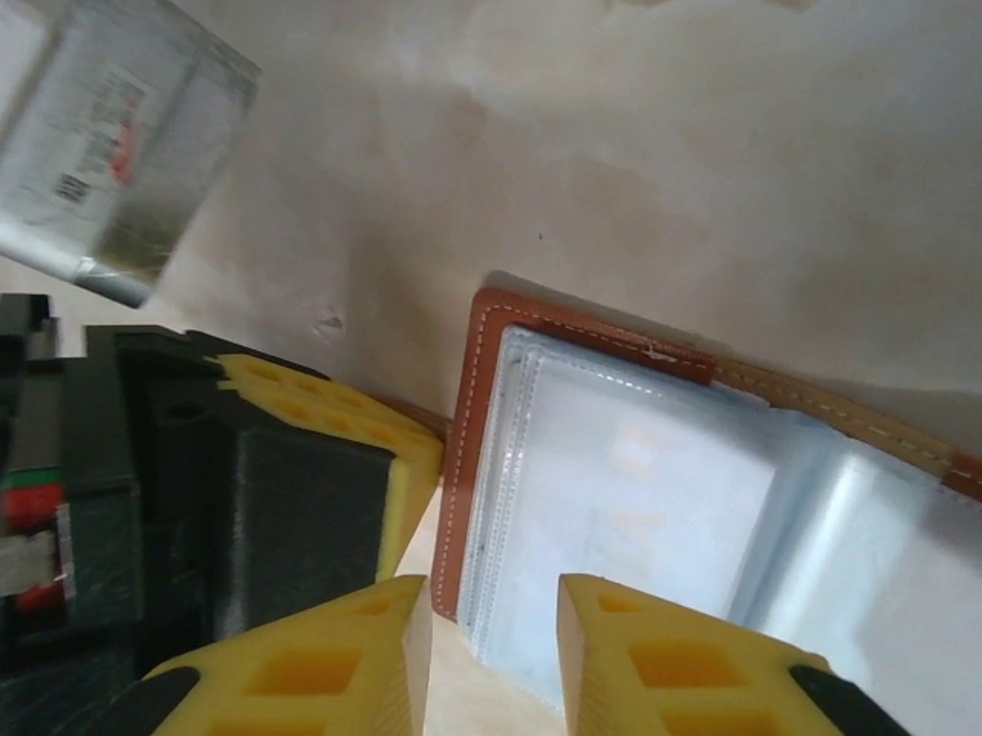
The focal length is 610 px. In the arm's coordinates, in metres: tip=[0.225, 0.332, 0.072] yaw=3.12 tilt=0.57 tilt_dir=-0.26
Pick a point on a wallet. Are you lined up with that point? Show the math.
Wallet: pixel (649, 460)
Spot straight below the gripper: (611, 473)
Gap right in the image ≈ 0.008 m
Gap up in the image ≈ 0.005 m
Image right, in the arm's axes = (cos(yaw), sin(yaw)) = (cos(3.12), sin(3.12)) = (-1.000, 0.022)
Image up, in the arm's axes = (-sin(yaw), cos(yaw)) = (-0.022, -1.000)
Move = gap right × image right + gap up × image up = 0.008 × (-1.000, 0.022) + 0.005 × (-0.022, -1.000) = (-0.008, -0.005) m
Target = tip + move = (0.225, 0.332) + (-0.008, -0.005) = (0.217, 0.327) m
Length of the move = √((-0.008)² + (-0.005)²) = 0.009 m
Lined up (within 0.02 m)? 0.009 < 0.02, so yes
